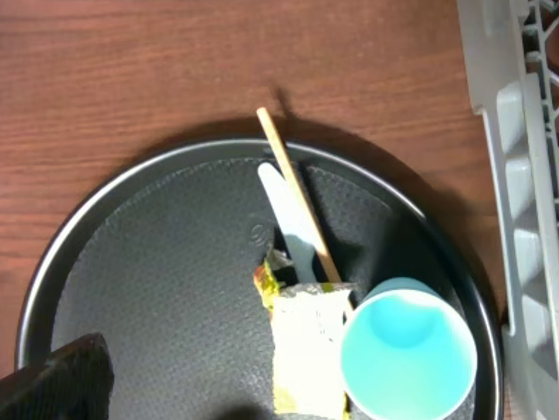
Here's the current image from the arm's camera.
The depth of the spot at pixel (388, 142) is three hundred twenty-six millimetres.
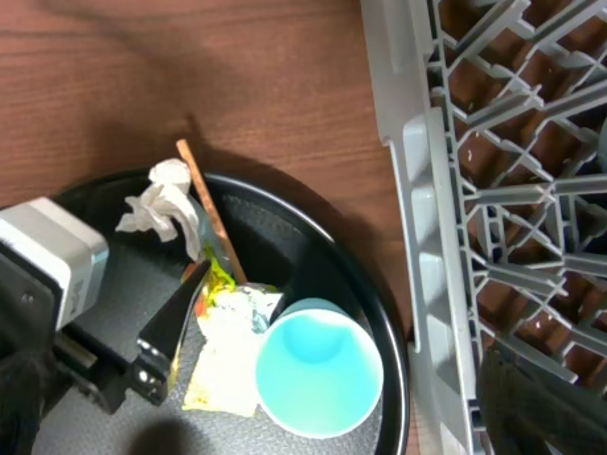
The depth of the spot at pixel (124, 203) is three hundred thirty millimetres.
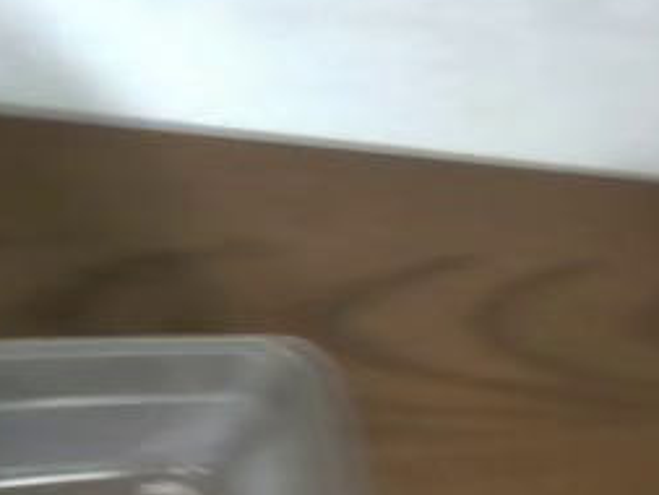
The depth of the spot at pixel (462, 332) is four hundred twenty-one millimetres.
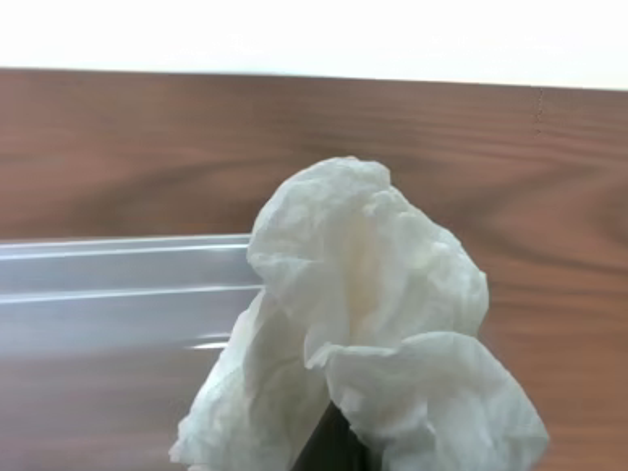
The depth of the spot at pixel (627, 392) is two hundred fifty-five millimetres.
